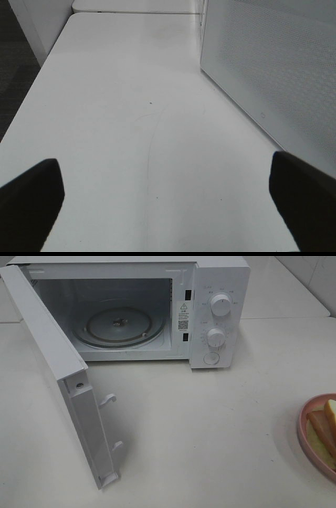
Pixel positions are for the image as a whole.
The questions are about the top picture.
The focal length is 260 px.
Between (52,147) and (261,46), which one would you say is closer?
(261,46)

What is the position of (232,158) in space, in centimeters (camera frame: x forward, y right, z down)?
(41.6, 10.6, 7.1)

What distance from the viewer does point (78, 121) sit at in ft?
1.54

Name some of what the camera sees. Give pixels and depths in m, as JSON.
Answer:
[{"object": "microwave door", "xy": [268, 67], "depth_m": 0.376}]

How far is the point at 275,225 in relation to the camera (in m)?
0.35

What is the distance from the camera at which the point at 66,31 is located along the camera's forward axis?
657mm

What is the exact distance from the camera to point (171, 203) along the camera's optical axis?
370 millimetres

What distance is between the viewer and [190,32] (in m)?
0.65

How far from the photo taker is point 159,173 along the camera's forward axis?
0.40 metres

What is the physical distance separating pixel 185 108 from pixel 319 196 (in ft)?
1.32

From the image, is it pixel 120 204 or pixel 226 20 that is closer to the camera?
pixel 120 204

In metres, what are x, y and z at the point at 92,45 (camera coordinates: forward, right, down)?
(0.620, -0.177, -0.165)

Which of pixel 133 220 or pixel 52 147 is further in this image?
pixel 52 147

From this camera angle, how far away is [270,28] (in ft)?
1.13

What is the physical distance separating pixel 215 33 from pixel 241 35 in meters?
0.07

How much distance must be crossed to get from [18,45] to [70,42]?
4.473ft

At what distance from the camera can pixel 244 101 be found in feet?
1.50

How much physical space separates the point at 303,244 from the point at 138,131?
0.37m
